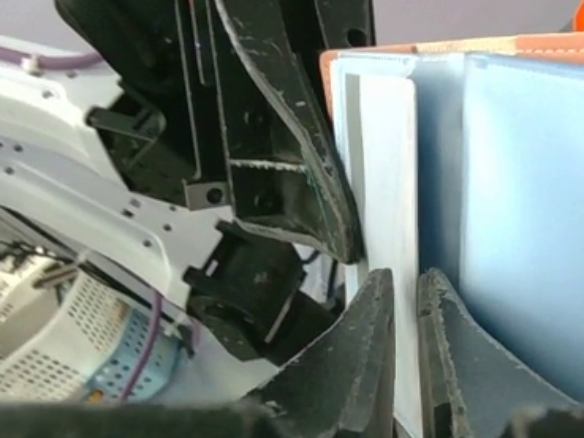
Guess how far the spot at pixel (227, 231) is from the lens. [centimeters] Round it. Just the number.

54

How much distance separates the camera from the credit card located at (385, 163)? [centimeters] Round it. Just the number.

16

Could you figure out which of the spot at pixel (198, 206) and the spot at pixel (151, 133) is farther away?

spot at pixel (151, 133)

distance the credit card located at (385, 163) and the spot at pixel (352, 24)
[centimeters] Round it. Just the number.

9

Compute the depth of the spot at pixel (352, 263) in camera coordinates. [centimeters] Round it. Just the number.

19

From the camera, how far is the spot at pixel (246, 56)? [centimeters] Round it. Just the number.

22

how far away is the spot at pixel (227, 231) from the spot at pixel (352, 263)
[centimeters] Round it. Just the number.

35

Which of the spot at pixel (352, 24) and the spot at pixel (379, 84) is at the front, depth-wise?

spot at pixel (379, 84)

